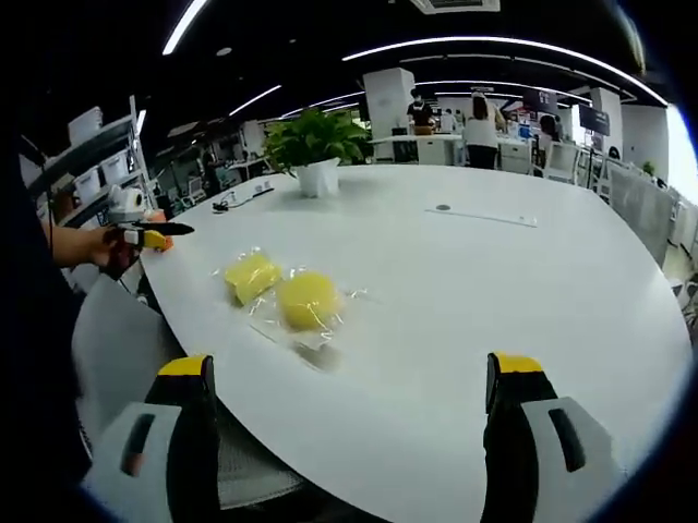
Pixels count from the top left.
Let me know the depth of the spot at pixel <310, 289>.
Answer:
0.294 m
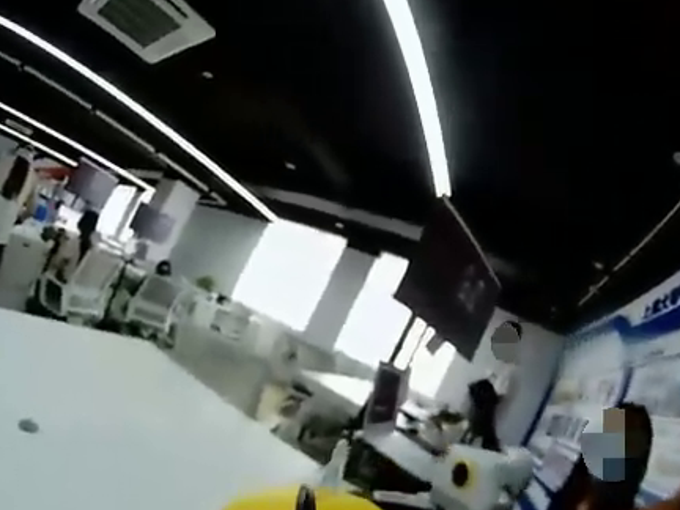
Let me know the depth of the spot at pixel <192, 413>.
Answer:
0.733 m
